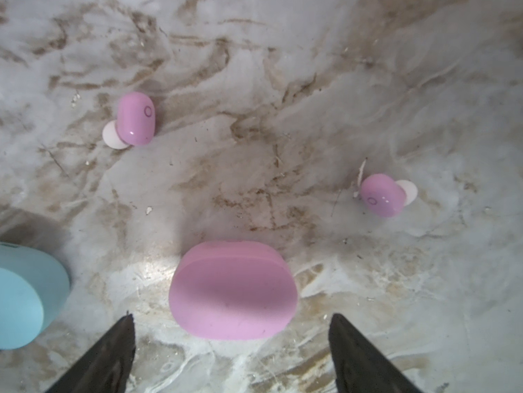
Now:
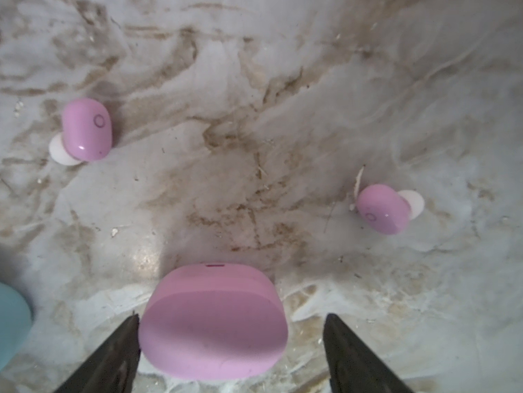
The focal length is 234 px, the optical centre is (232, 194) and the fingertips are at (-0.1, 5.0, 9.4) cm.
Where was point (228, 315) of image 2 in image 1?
[248, 280]
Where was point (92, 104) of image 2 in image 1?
[143, 97]
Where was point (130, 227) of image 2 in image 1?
[162, 206]
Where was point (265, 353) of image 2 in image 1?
[278, 314]
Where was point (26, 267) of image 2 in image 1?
[68, 240]
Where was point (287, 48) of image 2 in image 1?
[303, 57]
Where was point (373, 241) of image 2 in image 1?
[374, 226]
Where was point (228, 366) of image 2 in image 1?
[245, 325]
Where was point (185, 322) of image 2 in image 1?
[208, 285]
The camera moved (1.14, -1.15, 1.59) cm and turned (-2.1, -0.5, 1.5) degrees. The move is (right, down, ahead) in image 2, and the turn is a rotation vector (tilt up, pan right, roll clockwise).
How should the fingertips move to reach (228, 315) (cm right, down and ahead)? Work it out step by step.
Same point in image 1: (248, 280)
Lens distortion: small
Without the rotation = (248, 280) rotated by (2.1, 0.5, -1.5) degrees = (252, 270)
Shift in y = 270 - 315 = -45 px
Pixels from centre = 270 - 194 = 76 px
Depth = (focal length × move down - pixels from centre × move ahead) / shift = (234 × (-1.15) - 76 × 1.59) / (-45) = (-269.1 - 120.84) / (-45) = -389.94 / (-45) = 8.7 cm
Right of the camera ≈ -0.1 cm
Down from the camera ≈ 4.2 cm
From the fingertips = (right, down, depth) - fingertips = (-0.1, 4.2, 8.7) - (-0.1, 5.0, 9.4) = (0.0, -0.8, -0.7) cm
Between the fingers? maybe
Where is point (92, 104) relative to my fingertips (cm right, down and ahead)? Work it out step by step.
Same point in image 1: (143, 97)
Lens distortion: small
Without the rotation = (143, 97) rotated by (2.1, 0.5, -1.5) degrees = (141, 90)
Shift in x = 141 - 92 = 49 px
Pixels from centre = 141 - 232 = -91 px
Depth = (focal length × move right - pixels from centre × move ahead) / shift = (234 × 1.14 - (-91) × 1.59) / 49 = (266.76 - (-144.69)) / 49 = 411.45 / 49 = 8.4 cm
Right of the camera ≈ -5.0 cm
Down from the camera ≈ -3.0 cm
From the fingertips = (right, down, depth) - fingertips = (-5.0, -3.0, 8.4) - (-0.1, 5.0, 9.4) = (-4.9, -8.0, -1.0) cm
Between the fingers? no
